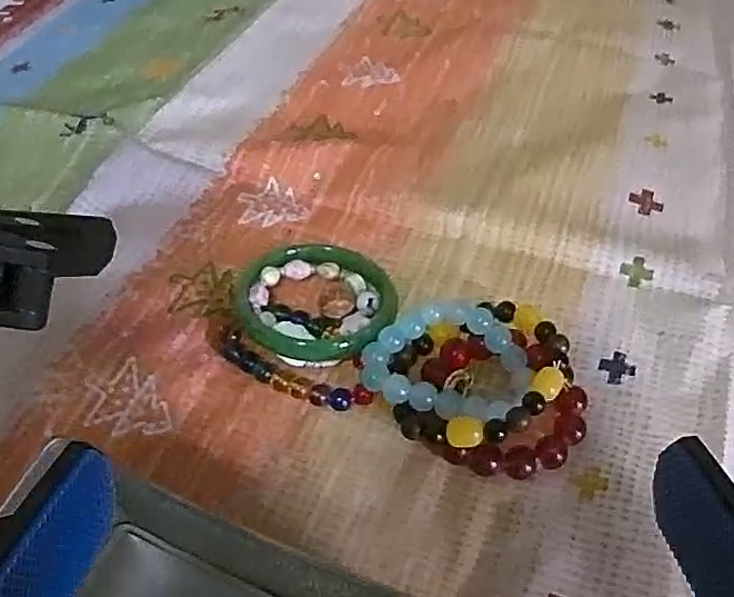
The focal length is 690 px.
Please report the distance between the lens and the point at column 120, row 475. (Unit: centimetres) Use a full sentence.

The point at column 120, row 475 appears at a camera distance of 19.6 cm.

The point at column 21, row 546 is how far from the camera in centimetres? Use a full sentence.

The point at column 21, row 546 appears at a camera distance of 8.2 cm.

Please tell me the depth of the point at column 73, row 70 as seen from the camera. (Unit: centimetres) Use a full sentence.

Seen from the camera, the point at column 73, row 70 lies at a depth of 45.3 cm.

